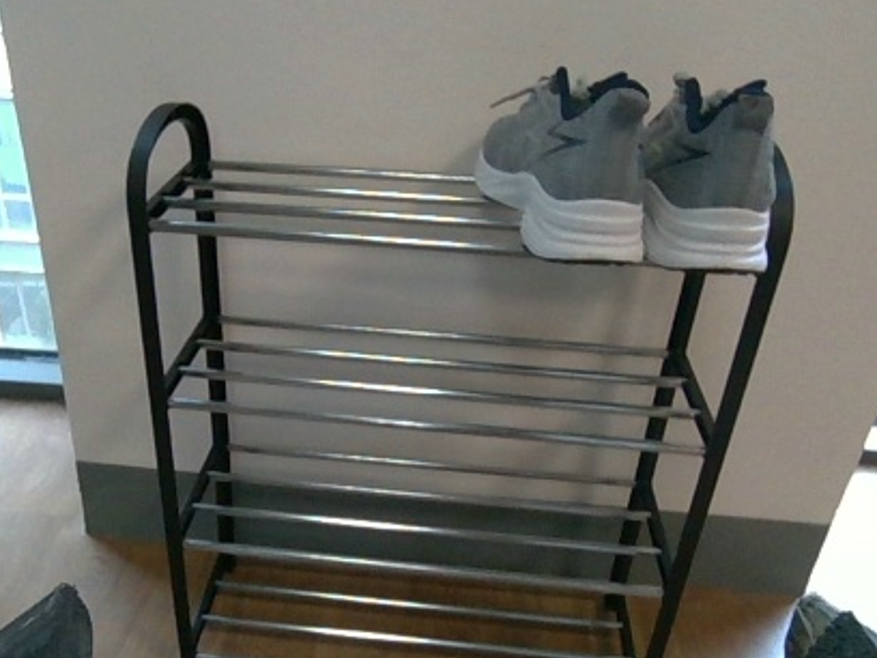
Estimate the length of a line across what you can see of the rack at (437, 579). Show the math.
Real size ≈ 49.0 cm
Opposite edges: (148, 394), (729, 440)
Apparent size = √((729 - 148)² + (440 - 394)²) = 583 px
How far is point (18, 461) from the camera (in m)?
1.27
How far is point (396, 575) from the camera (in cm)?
101.8
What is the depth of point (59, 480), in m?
1.23
